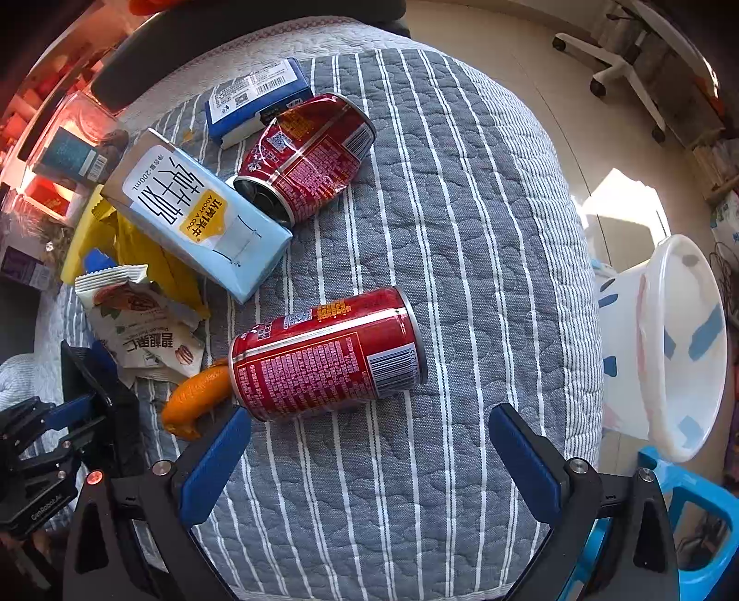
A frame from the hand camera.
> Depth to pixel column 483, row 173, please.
168 millimeters.
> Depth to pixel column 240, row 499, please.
155 millimeters.
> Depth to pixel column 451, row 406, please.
155 millimeters.
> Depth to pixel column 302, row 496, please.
152 millimeters.
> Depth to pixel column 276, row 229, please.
139 millimeters.
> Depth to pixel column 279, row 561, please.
147 millimeters.
